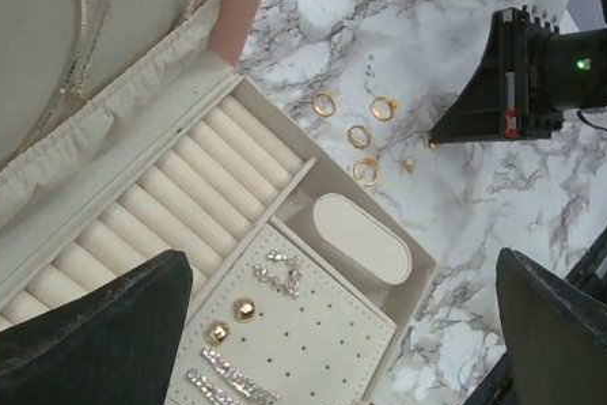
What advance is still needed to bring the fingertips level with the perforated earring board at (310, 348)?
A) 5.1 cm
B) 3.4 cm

A) 5.1 cm

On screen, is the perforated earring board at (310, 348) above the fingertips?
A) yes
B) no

B) no

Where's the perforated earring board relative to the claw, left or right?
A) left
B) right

A) left

